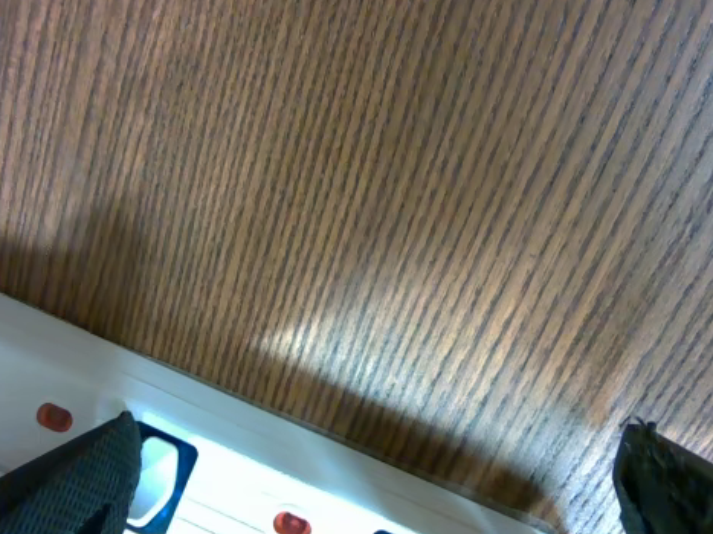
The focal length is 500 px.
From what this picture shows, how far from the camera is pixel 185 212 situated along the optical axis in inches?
4.48

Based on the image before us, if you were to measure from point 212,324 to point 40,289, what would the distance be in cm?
4.5

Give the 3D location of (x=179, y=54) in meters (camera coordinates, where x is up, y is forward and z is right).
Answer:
(0.045, 0.106, -0.037)

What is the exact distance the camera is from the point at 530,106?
0.093 m

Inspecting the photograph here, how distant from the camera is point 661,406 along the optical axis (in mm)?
101

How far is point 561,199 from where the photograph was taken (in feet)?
0.314

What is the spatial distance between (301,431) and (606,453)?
0.068 meters

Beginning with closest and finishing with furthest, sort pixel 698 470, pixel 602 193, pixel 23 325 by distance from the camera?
pixel 698 470 < pixel 602 193 < pixel 23 325

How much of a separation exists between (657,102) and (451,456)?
0.279ft

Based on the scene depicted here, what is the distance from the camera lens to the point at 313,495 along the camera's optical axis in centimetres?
10.1

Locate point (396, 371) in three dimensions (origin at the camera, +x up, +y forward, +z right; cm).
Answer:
(-2.3, 11.1, 0.9)

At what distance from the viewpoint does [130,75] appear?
0.358 feet

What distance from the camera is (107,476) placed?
0.283 ft

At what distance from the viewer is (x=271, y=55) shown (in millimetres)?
102

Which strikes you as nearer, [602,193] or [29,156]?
[602,193]

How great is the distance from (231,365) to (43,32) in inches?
3.34

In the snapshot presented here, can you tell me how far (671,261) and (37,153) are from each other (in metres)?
0.141

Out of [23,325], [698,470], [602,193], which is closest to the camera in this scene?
[698,470]

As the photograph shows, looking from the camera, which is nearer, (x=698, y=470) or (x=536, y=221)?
(x=698, y=470)

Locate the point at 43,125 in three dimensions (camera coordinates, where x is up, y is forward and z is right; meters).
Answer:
(0.033, 0.117, -0.072)

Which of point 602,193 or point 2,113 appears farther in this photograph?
point 2,113

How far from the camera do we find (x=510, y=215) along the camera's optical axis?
98mm
